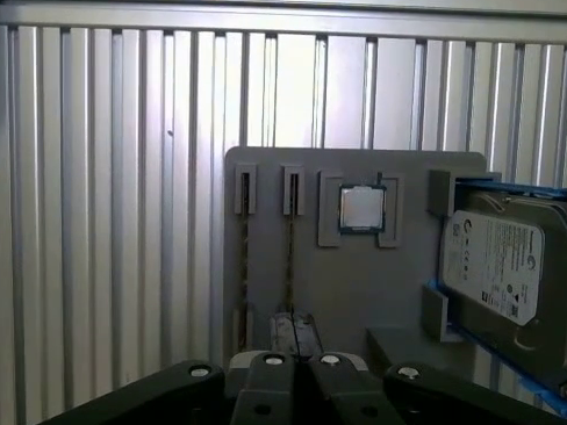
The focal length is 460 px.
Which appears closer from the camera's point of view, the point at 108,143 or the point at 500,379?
the point at 108,143

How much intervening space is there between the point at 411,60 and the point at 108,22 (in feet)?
0.776

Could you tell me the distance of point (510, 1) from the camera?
1.185 ft

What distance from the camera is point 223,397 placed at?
0.353 ft

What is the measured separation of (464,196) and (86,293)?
0.299 metres

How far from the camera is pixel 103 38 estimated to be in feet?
1.118

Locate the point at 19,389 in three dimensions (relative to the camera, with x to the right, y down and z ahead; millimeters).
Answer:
(-219, 147, 369)

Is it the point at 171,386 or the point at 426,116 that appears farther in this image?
the point at 426,116

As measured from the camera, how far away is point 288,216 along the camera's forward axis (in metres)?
0.357

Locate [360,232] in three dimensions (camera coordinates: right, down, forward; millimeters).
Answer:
(60, 16, 365)

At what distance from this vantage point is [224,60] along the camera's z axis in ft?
1.152

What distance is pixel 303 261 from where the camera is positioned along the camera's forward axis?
0.364m

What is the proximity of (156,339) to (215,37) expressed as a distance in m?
0.246

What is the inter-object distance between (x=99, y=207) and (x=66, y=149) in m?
0.052

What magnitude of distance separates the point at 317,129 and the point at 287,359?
265mm

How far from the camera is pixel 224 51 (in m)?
0.351

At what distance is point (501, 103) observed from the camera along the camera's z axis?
37.2 centimetres

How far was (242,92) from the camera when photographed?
355 millimetres

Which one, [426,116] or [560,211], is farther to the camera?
[426,116]

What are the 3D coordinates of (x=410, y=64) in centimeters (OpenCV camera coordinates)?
(9.9, -11.6, 36.2)

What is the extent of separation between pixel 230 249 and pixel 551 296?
0.701 ft

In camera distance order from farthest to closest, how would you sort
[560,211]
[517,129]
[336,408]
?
[517,129] > [560,211] > [336,408]

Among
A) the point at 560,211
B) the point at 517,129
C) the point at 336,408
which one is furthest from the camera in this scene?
the point at 517,129
